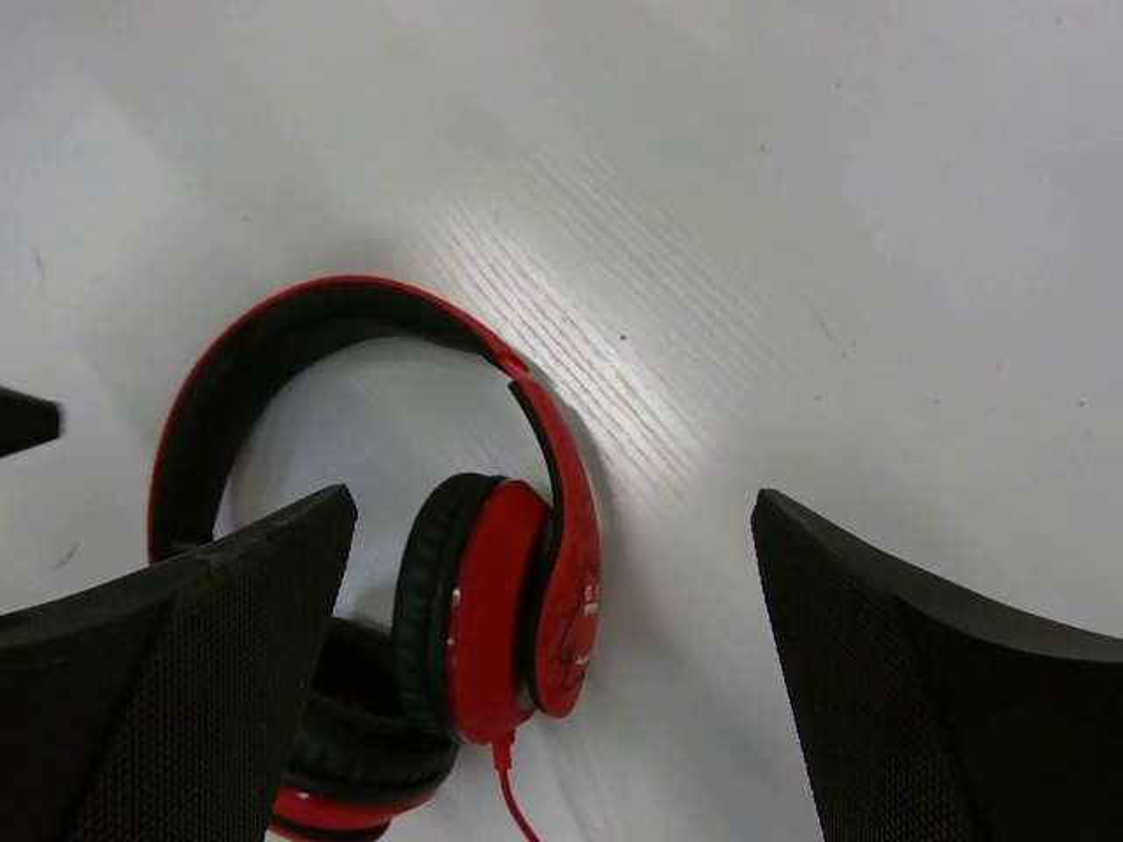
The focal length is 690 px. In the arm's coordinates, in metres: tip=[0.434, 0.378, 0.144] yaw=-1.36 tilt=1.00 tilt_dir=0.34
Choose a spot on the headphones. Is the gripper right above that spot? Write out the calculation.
Headphones: pixel (497, 595)
Where the gripper would land: (628, 500)
Error right in the image ≈ -0.030 m
Error up in the image ≈ -0.028 m
Image right, in the arm's axes = (cos(yaw), sin(yaw)) = (cos(-1.36), sin(-1.36)) = (0.209, -0.978)
Image up, in the arm's axes = (-sin(yaw), cos(yaw)) = (0.978, 0.209)
Move = error right × image right + error up × image up = -0.030 × (0.209, -0.978) + (-0.028) × (0.978, 0.209) = (-0.034, 0.023) m
Goal = tip + move = (0.434, 0.378) + (-0.034, 0.023) = (0.400, 0.401) m
Distance to move = √((-0.034)² + 0.023²) = 0.041 m
Lined up (within 0.02 m)? 0.041 ≥ 0.02, so no
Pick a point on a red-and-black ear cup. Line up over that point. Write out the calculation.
Red-and-black ear cup: pixel (446, 518)
Where the gripper would land: (628, 500)
Error right in the image ≈ -0.046 m
Error up in the image ≈ -0.006 m
Image right, in the arm's axes = (cos(yaw), sin(yaw)) = (cos(-1.36), sin(-1.36)) = (0.209, -0.978)
Image up, in the arm's axes = (-sin(yaw), cos(yaw)) = (0.978, 0.209)
Move = error right × image right + error up × image up = -0.046 × (0.209, -0.978) + (-0.006) × (0.978, 0.209) = (-0.015, 0.044) m
Goal = tip + move = (0.434, 0.378) + (-0.015, 0.044) = (0.419, 0.422) m
Distance to move = √((-0.015)² + 0.044²) = 0.046 m
Lined up before the move (within 0.02 m)? 0.046 ≥ 0.02, so no
